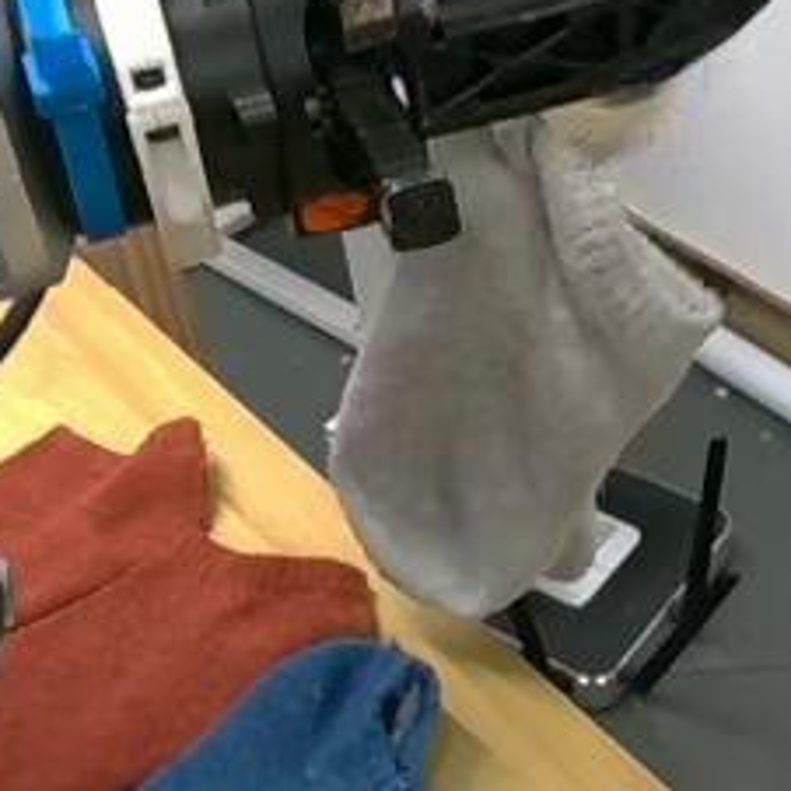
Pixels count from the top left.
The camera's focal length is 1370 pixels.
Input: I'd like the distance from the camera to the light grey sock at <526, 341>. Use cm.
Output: about 34.1 cm
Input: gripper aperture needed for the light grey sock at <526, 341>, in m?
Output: about 0.072 m
